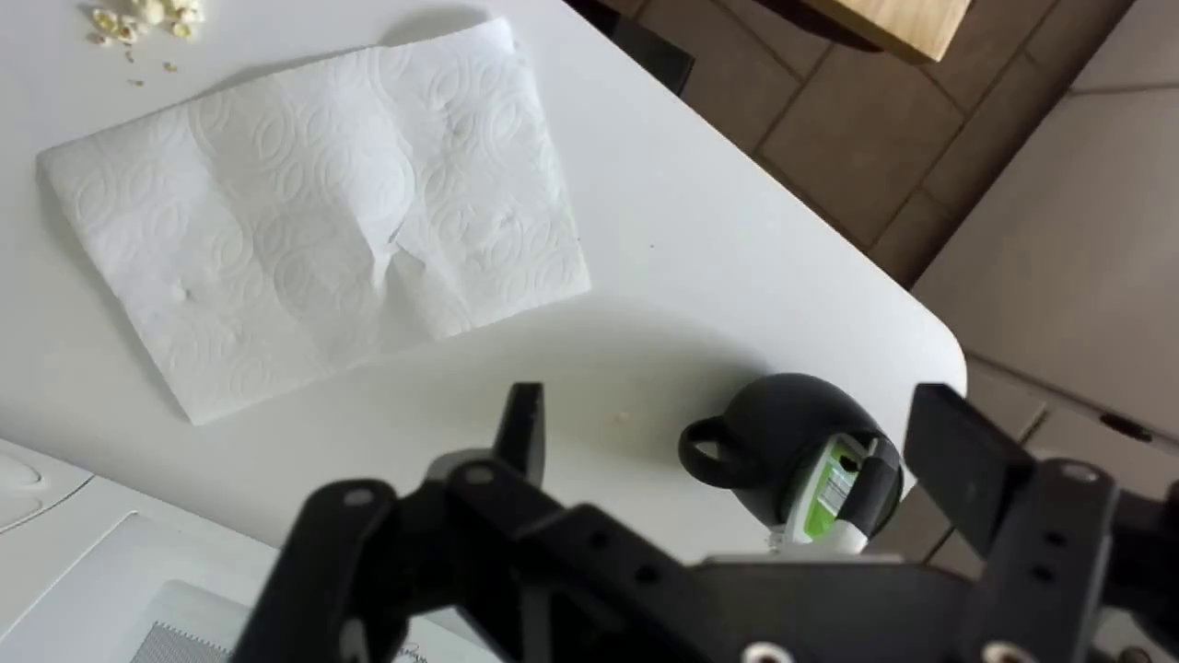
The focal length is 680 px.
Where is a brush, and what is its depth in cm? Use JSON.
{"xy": [824, 496], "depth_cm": 41.0}
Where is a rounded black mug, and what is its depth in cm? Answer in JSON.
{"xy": [784, 411], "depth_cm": 43.5}
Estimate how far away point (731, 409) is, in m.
0.472
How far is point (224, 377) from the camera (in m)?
0.425
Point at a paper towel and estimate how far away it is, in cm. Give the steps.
Location: (314, 231)
Edge pixels: (109, 289), (550, 139)
Size in pixels = sqrt((550 - 109)**2 + (289 - 139)**2) = 466 px
True size ~ 27.5 cm
Depth = focal length * true size / size in pixels = 680 * 27.5 / 466 = 40.1 cm
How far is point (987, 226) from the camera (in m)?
1.226
